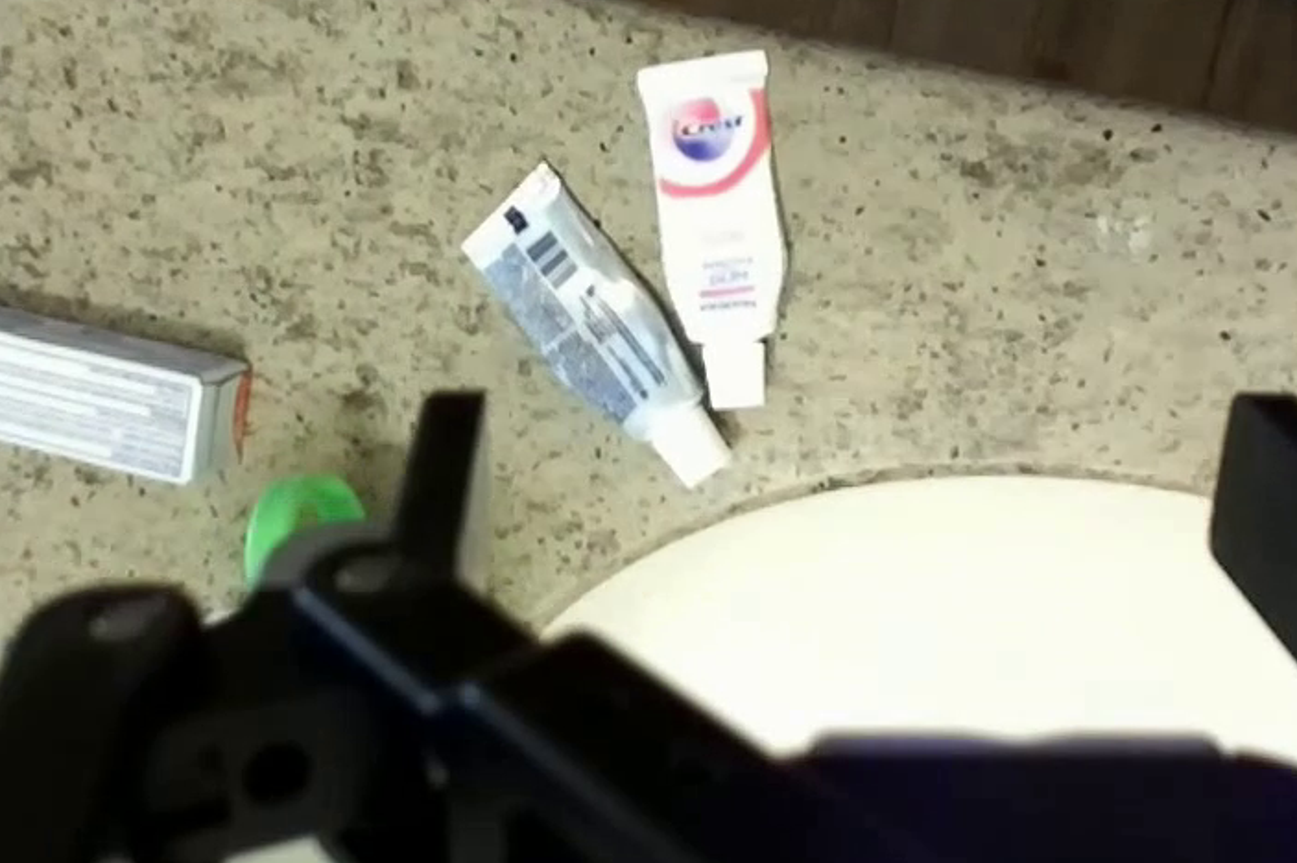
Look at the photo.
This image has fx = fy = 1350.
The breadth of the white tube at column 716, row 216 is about 1.4 inches.
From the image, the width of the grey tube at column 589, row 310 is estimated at 1.5 inches.
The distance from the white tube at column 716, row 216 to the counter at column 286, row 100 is 5.6 inches.
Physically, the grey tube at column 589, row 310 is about 4.0 inches in length.
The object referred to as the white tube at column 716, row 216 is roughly 4.0 inches long.
